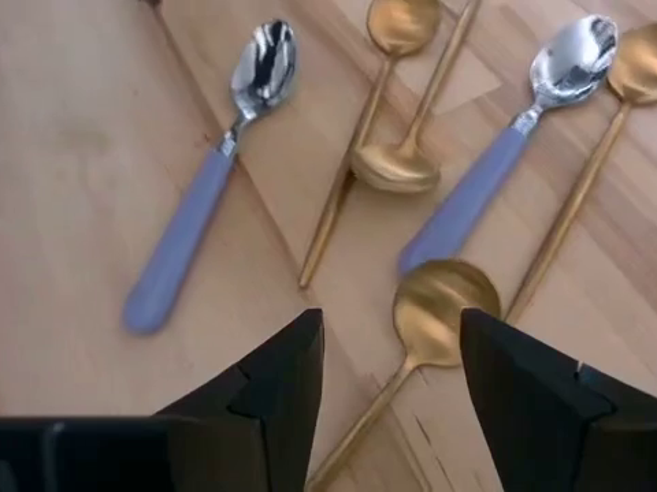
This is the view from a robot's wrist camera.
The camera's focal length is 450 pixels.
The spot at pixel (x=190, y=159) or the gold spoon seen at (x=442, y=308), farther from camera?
spot at pixel (x=190, y=159)
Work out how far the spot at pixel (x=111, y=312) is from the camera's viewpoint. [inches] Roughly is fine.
7
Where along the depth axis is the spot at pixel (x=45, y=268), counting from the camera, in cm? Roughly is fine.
20
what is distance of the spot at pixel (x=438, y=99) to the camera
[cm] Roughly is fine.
22
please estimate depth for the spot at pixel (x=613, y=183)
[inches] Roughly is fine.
7
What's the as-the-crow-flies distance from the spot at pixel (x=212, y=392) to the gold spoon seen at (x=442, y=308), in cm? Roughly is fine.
11
